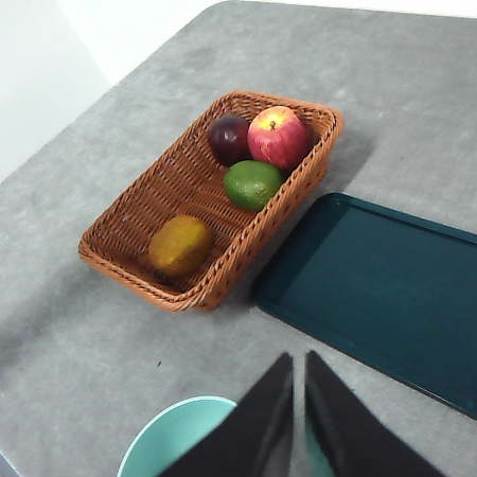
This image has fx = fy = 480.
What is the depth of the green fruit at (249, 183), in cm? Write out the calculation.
Physical size ~ 5.6 cm
Edge pixels: (235, 203), (265, 163)
Apparent size = sqrt((265 - 235)**2 + (203 - 163)**2) = 50 px
Distance = focal length * physical size / apparent size = 480 * 5.6 / 50 = 53.8 cm
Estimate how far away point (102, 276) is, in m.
0.57
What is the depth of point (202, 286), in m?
0.45
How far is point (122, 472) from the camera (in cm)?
36.2
